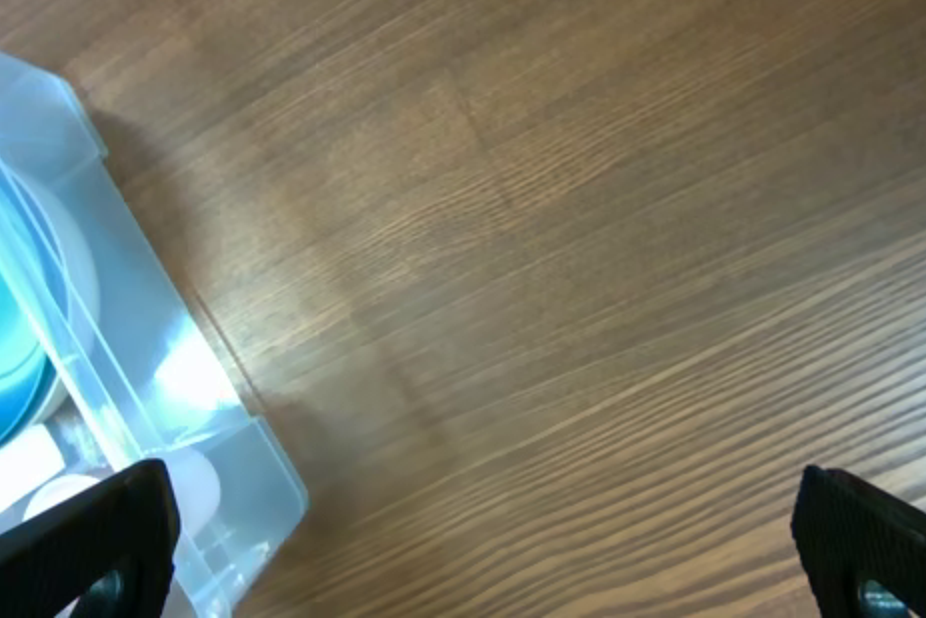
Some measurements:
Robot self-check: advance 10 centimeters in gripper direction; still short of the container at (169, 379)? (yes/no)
yes
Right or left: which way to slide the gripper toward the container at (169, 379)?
left
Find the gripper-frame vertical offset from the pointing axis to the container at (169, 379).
15.0 centimeters down
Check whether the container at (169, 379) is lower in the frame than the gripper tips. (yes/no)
no
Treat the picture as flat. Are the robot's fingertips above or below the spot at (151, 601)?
above
